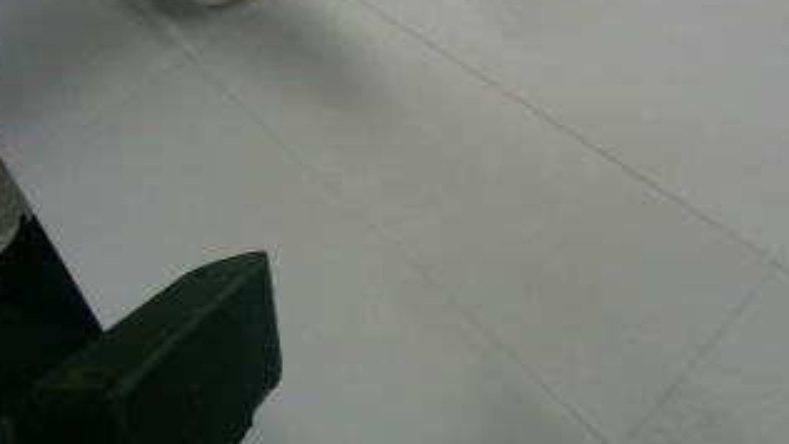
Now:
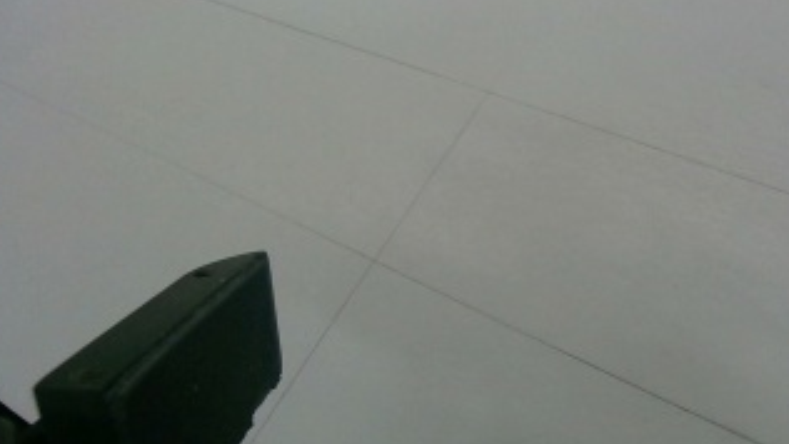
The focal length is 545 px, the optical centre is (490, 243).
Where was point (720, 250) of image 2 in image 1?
out of view
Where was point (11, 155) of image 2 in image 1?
[245, 197]
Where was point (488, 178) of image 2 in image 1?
[768, 381]
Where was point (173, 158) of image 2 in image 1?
[403, 246]
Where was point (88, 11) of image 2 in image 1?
[339, 50]
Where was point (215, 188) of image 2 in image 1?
[444, 297]
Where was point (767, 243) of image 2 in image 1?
out of view
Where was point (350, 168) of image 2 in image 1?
[600, 317]
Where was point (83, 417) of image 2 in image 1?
on the gripper
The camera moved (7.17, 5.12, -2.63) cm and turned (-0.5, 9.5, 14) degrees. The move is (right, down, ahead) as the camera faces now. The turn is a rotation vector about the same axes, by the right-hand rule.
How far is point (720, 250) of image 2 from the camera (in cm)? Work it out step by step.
Match in image 1: out of view, so can't triangulate
Depth: about 19.7 cm
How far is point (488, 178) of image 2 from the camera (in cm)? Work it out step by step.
Match in image 1: (768, 381)
Lens distortion: small
Without the rotation = (768, 381) rotated by (0.5, -9.5, -14) degrees = (685, 311)
Shift in x = 685 - 488 = 197 px
Pixels from centre = 685 - 490 = 195 px
Depth = (focal length * move right - pixels from centre * move ahead) / shift = (545 * 7.17 - 195 * (-2.63)) / 197 = (3907.65 - (-512.85)) / 197 = 4420.5 / 197 = 22.4 cm
